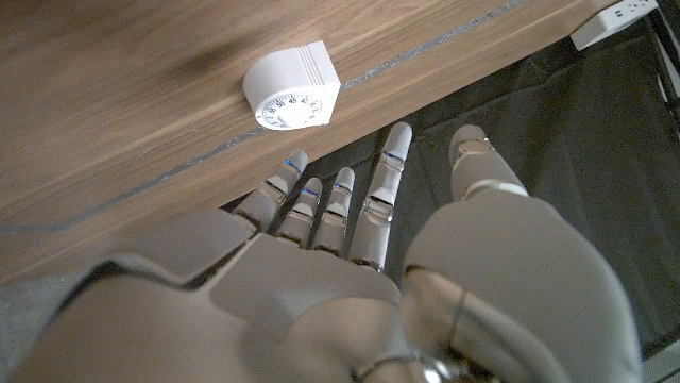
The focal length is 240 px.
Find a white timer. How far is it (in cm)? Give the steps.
Position in the image: (291, 98)
Edge pixels: (247, 101), (338, 78)
Apparent span = √((338 − 247)² + (101 − 78)²) = 94 px
Physical span ≈ 9.1 cm
Distance from the camera = focal length × physical span / apparent span = 240 × 9.1 / 94 = 23.2 cm
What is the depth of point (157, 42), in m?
0.16
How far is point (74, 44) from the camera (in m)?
0.14
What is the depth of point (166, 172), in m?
0.32
